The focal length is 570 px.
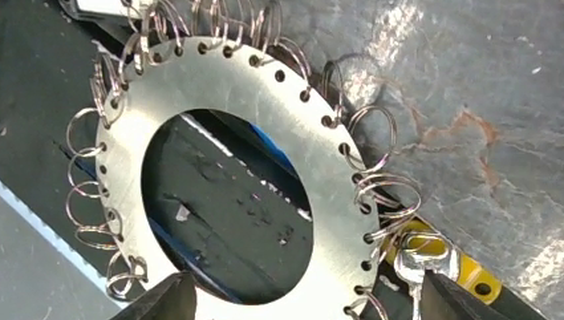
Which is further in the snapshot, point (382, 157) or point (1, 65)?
point (1, 65)

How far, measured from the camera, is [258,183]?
0.23 meters

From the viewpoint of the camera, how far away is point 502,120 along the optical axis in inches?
6.82

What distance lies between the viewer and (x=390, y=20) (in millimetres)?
184

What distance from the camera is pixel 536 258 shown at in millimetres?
179

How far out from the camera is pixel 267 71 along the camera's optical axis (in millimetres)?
208

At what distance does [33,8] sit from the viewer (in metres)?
0.27

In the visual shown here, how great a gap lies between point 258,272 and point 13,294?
0.20 m

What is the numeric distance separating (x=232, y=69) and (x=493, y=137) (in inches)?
3.77

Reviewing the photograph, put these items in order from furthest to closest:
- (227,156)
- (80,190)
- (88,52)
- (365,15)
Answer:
(80,190)
(88,52)
(227,156)
(365,15)

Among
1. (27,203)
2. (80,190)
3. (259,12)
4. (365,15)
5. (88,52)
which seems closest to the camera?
(365,15)

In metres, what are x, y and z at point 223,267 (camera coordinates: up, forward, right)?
(-0.049, 0.256, -0.026)

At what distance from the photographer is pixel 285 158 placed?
228mm

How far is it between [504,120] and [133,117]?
151 mm

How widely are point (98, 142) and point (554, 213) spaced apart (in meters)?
0.19

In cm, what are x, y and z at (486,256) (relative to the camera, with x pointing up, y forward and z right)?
(-3.3, 18.9, 7.0)

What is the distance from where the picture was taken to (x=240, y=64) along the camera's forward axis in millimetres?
213

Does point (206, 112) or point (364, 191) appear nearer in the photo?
point (364, 191)

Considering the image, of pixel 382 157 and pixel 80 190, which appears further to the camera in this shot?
pixel 80 190

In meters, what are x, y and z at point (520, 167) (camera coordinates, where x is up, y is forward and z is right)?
(-0.002, 0.174, 0.074)

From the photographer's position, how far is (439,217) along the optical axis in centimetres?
19.4

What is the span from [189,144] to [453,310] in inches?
6.24
